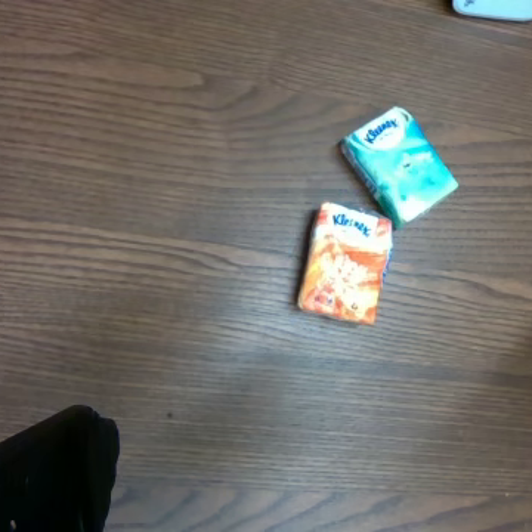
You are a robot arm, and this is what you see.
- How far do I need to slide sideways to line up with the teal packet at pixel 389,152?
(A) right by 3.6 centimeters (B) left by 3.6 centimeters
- A
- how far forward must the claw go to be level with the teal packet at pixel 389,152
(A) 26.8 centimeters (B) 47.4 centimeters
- A
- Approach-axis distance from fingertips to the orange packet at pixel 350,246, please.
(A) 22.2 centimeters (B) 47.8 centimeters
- A
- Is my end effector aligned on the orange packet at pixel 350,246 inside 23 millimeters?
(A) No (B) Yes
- A
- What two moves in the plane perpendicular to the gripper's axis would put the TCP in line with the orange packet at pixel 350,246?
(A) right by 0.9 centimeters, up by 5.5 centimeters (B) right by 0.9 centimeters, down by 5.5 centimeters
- B
